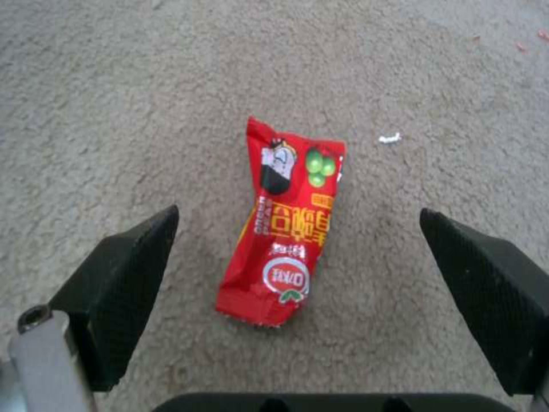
Q1. Which is nearer to the camera, would you say: the red snack packet at 283,232 or pixel 279,92?
A1. The red snack packet at 283,232.

Q2. Camera-to-pixel 484,52 range?
A2. 191 millimeters.

Q3. Between pixel 484,153 and pixel 526,361, which is at greater depth?
A3. Pixel 484,153.

Q4. What's the camera depth reading for the carpet at 115,114?
A4. 148 millimeters.

Q5. distance from camera to pixel 419,329?
A5. 126 millimeters.

Q6. the depth at pixel 283,265?
A6. 122 millimeters.

